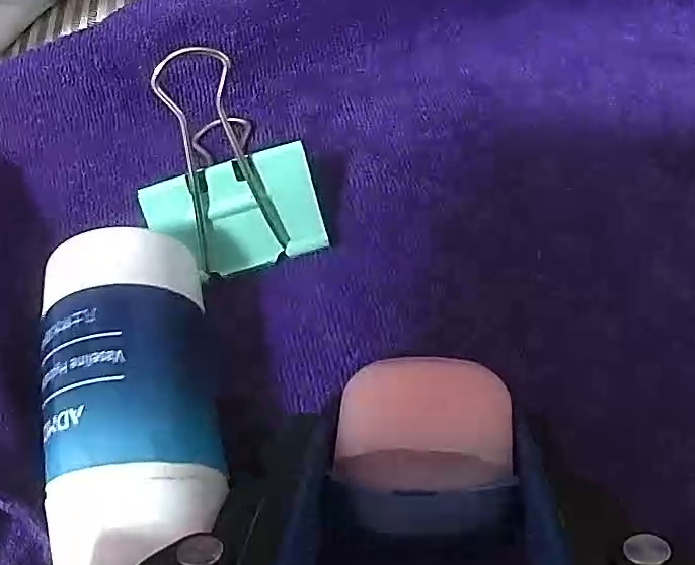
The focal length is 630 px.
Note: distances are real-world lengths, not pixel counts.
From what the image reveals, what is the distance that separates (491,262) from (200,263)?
0.069m

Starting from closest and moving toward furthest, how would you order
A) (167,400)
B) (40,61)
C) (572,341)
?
(167,400) → (572,341) → (40,61)

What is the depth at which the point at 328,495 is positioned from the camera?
0.357 ft

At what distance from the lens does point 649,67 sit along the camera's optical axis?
173 mm

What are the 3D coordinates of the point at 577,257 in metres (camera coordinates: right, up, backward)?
(0.056, 0.006, -0.144)

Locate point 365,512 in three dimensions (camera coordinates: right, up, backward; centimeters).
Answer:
(0.2, -4.0, -10.4)

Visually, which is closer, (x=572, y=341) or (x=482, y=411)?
(x=482, y=411)

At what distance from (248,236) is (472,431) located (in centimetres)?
6.9

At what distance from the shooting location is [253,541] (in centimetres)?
8.2

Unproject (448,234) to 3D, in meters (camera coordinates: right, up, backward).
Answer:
(0.024, 0.012, -0.150)

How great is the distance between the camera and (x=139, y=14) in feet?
0.513

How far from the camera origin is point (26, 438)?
122 millimetres

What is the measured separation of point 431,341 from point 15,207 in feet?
0.390

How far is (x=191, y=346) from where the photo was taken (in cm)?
11.3

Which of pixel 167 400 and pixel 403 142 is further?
pixel 403 142

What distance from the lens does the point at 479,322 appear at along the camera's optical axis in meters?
0.138

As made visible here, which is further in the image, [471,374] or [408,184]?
[408,184]

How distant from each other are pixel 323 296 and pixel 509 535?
68 millimetres

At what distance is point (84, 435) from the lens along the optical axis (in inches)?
3.91

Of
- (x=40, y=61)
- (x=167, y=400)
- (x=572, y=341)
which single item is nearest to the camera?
(x=167, y=400)

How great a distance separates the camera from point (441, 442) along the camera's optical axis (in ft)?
0.354

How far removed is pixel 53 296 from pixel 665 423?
13.3cm

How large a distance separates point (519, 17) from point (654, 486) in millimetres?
141
